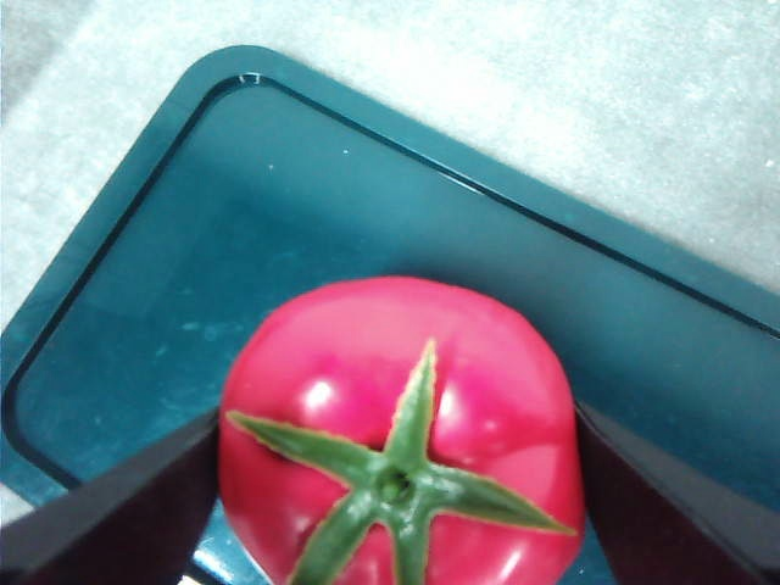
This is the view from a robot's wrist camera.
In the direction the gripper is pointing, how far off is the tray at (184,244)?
6.8 cm ahead.
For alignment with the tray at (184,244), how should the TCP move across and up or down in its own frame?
Shift 7.1 cm to the left and 2.2 cm up.
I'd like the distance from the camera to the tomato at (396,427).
Looks like 9.0 cm.
